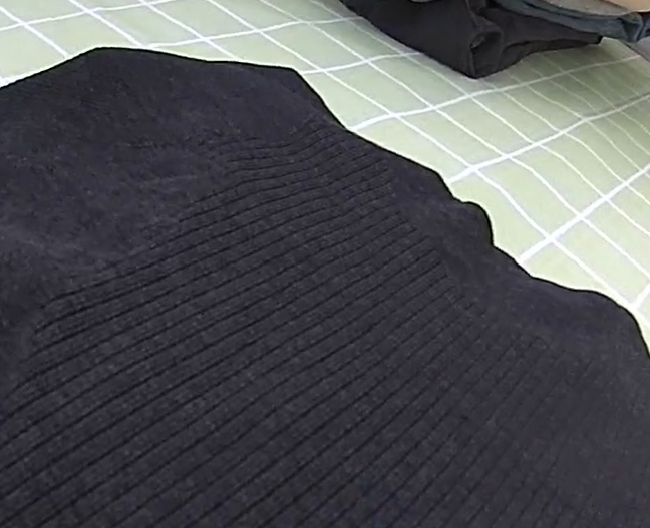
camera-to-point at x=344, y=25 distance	17.1 inches
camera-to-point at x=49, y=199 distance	8.5 inches
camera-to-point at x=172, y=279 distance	7.9 inches
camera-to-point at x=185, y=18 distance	14.8 inches
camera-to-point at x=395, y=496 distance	6.9 inches
